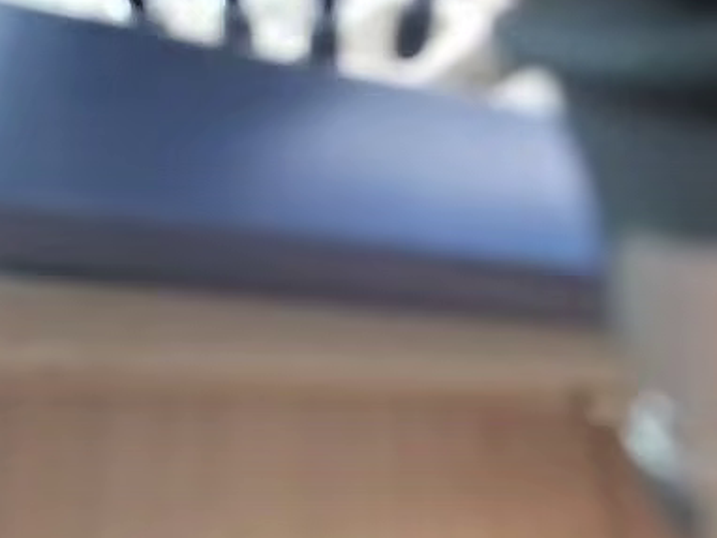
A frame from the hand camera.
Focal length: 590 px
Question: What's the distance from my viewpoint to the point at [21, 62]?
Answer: 0.115 m

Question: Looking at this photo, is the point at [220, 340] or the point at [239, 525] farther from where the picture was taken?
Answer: The point at [239, 525]

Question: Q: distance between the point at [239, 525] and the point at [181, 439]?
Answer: 0.063 m

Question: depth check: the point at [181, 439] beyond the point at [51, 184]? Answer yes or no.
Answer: Yes

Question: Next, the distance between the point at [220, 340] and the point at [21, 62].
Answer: 0.078 m

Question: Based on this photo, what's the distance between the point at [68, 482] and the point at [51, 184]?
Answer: 0.261 m

